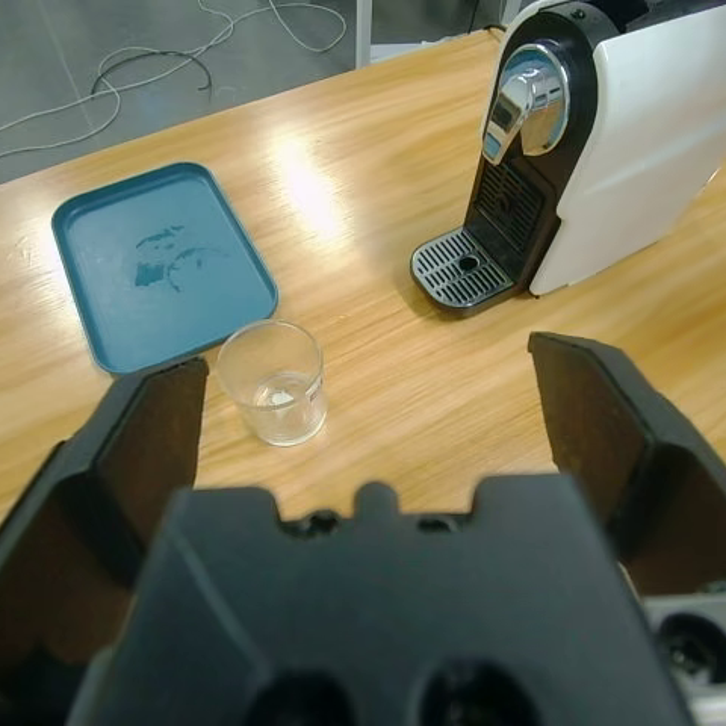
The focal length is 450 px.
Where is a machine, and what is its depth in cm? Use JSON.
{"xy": [620, 99], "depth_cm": 26.5}
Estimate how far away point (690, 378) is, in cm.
39.8
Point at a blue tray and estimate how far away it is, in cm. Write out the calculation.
Position in the image: (167, 273)
Opposite edges: (73, 294), (246, 236)
Size in pixels = sqrt((246 - 73)**2 + (294 - 236)**2) = 182 px
Actual size ~ 17.3 cm
Distance = focal length * actual size / size in pixels = 450 * 17.3 / 182 = 42.8 cm
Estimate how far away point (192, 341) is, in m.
0.408
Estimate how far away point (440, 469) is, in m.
0.361
